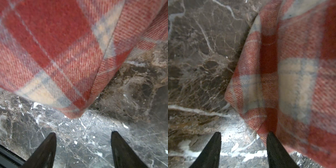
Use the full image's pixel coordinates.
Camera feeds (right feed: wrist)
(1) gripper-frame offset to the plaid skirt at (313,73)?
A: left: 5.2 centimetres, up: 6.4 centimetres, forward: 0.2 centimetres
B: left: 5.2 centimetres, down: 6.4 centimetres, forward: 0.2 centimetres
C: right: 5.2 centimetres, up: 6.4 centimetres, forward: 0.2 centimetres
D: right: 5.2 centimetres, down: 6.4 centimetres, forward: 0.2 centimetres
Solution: C
